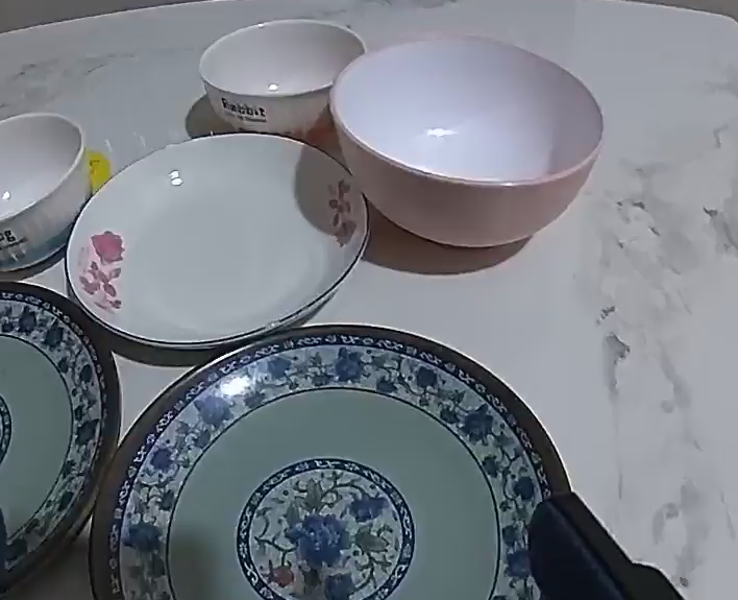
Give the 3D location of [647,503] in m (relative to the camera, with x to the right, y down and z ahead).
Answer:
(0.132, 0.092, 0.266)

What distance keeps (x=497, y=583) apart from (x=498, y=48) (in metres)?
0.305

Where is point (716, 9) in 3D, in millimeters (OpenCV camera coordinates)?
(837, -659, 1225)

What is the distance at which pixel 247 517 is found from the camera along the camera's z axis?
0.843 feet

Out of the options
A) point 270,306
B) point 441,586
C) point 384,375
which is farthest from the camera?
point 270,306

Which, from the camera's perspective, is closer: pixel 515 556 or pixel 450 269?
pixel 515 556

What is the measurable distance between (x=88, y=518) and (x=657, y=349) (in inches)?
11.56

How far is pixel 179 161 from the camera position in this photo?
39.0cm

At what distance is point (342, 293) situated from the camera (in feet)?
1.140

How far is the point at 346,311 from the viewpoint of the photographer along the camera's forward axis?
1.112ft

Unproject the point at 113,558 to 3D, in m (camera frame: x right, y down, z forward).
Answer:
(-0.100, 0.105, 0.228)

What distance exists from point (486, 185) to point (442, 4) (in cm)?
40.9

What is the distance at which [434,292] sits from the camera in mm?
348

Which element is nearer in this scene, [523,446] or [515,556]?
[515,556]

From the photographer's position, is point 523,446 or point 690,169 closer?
point 523,446

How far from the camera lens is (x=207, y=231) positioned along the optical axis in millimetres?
380

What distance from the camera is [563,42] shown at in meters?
0.553

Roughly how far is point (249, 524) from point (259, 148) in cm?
23.7

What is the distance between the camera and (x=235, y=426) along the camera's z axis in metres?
0.282

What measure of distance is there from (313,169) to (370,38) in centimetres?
23.3

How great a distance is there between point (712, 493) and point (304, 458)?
0.198m

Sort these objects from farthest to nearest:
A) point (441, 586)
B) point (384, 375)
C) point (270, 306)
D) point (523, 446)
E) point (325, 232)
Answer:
1. point (325, 232)
2. point (270, 306)
3. point (384, 375)
4. point (523, 446)
5. point (441, 586)

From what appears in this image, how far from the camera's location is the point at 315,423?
11.28 inches
